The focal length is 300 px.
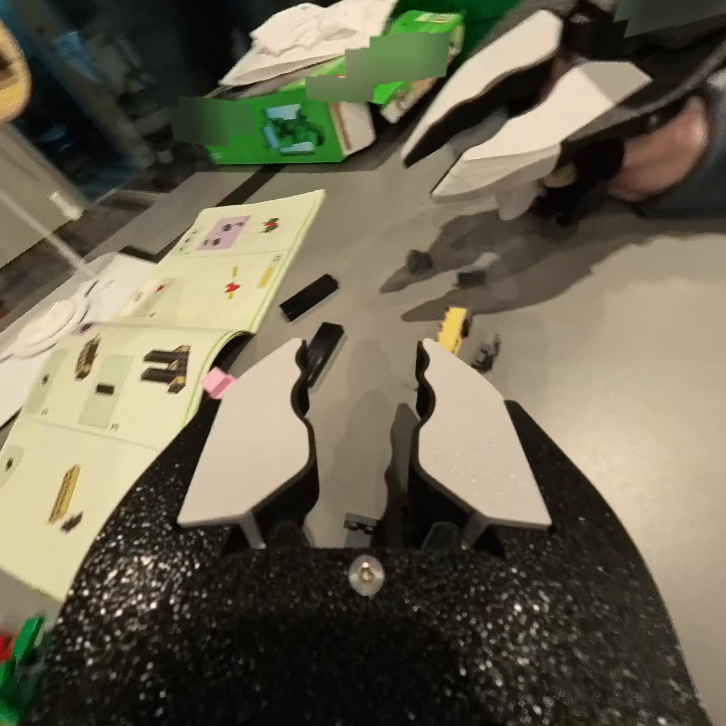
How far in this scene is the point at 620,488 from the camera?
132mm

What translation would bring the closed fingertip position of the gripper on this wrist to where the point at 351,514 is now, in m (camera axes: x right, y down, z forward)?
(-0.006, 0.082, 0.003)

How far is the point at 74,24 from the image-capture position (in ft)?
7.974

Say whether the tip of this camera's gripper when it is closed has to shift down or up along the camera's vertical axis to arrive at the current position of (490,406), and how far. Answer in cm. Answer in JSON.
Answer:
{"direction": "down", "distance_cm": 2.2}

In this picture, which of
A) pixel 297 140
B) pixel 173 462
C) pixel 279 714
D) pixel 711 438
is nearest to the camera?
pixel 279 714

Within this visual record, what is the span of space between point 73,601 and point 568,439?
0.176 m

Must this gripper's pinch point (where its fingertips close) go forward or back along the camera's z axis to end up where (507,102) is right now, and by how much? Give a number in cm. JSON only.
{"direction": "forward", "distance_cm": 2.0}

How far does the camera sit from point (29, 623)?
162 mm

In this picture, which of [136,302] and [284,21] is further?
[284,21]

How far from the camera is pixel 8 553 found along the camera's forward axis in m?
0.191

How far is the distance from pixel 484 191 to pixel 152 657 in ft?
0.615

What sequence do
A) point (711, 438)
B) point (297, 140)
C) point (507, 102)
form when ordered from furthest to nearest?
point (297, 140)
point (507, 102)
point (711, 438)

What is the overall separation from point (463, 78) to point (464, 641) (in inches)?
8.71

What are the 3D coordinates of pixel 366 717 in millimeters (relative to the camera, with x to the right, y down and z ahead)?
(0, 43, 37)

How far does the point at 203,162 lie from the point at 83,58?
4.325 ft

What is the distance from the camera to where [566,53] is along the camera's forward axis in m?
0.157

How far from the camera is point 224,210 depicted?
38.8 centimetres

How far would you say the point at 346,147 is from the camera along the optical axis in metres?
0.364

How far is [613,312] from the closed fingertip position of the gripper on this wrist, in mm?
150

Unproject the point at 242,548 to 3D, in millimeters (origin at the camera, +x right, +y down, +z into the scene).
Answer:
(-25, 39, 64)

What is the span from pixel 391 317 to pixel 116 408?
8.20 inches

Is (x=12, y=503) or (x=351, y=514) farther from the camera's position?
(x=12, y=503)

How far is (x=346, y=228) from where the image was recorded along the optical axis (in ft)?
0.980

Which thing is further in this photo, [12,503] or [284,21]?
[284,21]

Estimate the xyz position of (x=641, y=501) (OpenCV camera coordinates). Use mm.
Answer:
(116, 58, 127)

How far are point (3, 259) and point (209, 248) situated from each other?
11.990ft

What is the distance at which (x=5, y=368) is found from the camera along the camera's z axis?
0.311 m
